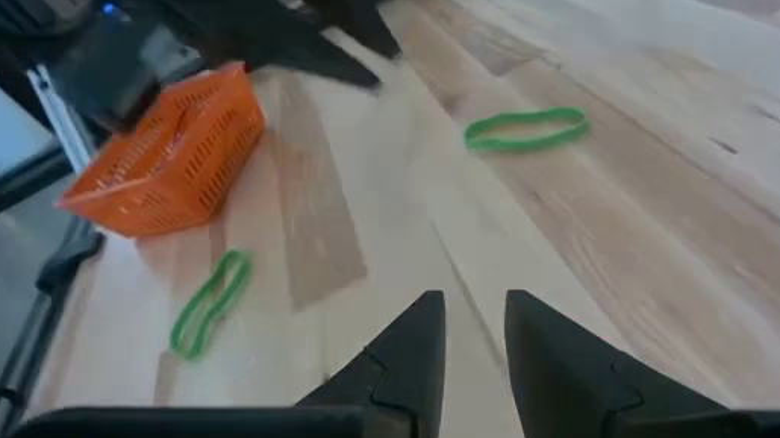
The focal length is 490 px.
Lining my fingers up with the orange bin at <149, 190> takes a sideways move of 201 mm to the left.
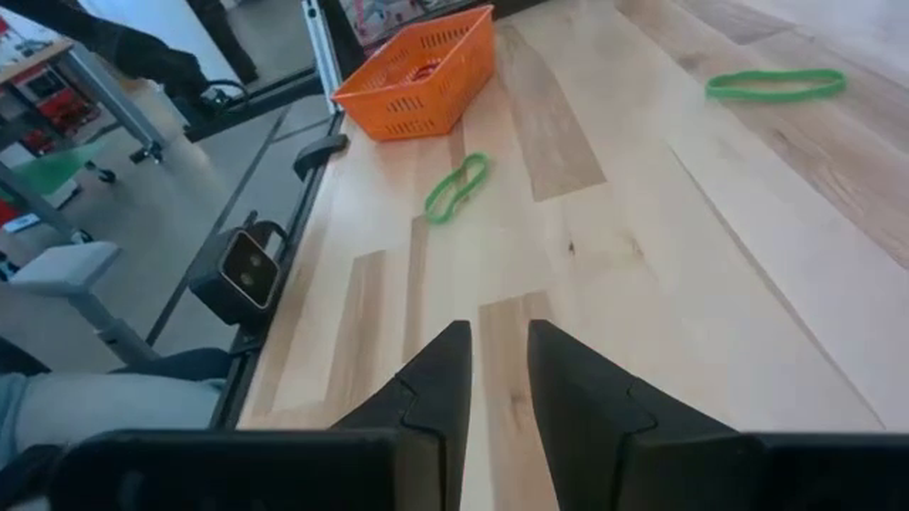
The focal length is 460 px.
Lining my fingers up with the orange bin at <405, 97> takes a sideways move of 53 mm to the left.
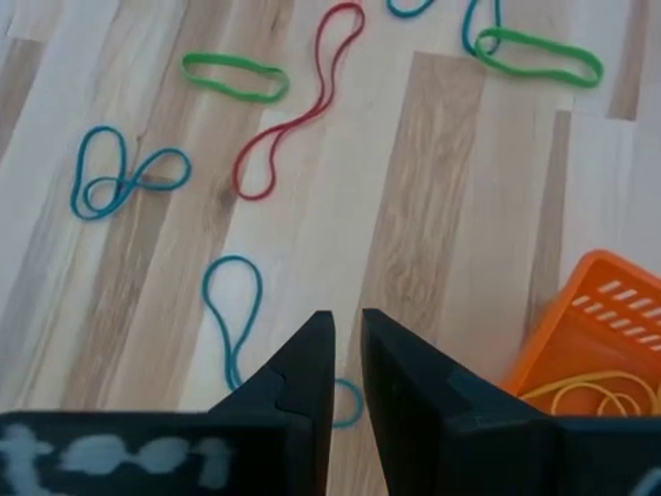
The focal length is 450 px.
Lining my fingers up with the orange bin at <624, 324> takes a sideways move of 146 mm to the right.
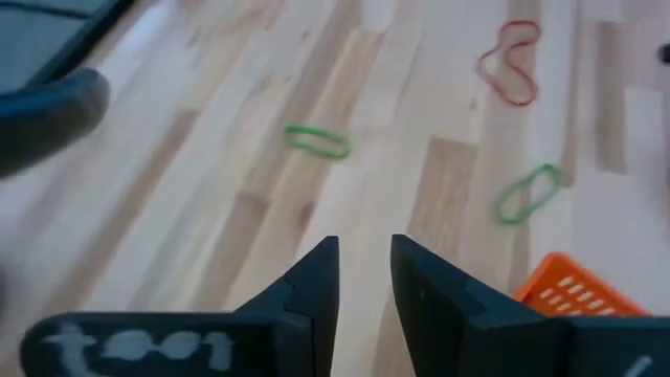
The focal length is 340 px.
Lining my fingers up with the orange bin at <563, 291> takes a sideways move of 149 mm to the right.
